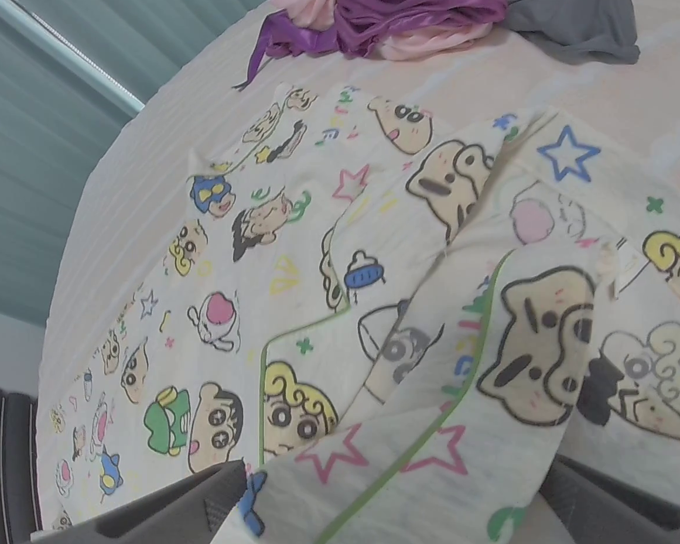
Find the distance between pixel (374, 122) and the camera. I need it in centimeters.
17.7 cm.

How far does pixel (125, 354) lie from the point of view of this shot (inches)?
9.9 in.

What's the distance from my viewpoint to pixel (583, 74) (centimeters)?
14.2 cm.

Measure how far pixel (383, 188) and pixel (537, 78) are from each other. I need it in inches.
5.4 in.

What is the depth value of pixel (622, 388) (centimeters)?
7.3 cm.

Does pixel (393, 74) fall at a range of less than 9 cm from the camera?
Nope.

